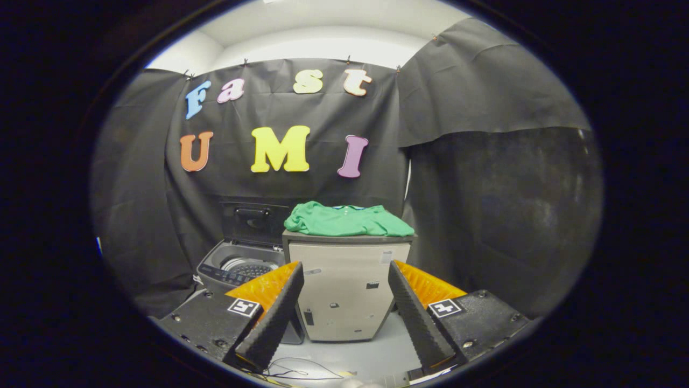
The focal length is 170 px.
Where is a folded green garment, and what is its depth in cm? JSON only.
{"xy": [346, 220], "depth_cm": 55.3}
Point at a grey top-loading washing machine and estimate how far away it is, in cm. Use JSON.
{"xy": [231, 267], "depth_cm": 57.6}
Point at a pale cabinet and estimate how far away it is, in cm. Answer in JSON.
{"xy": [344, 291], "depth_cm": 46.1}
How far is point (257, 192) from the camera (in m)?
0.96
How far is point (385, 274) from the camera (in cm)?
46.7
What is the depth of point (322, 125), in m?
0.95
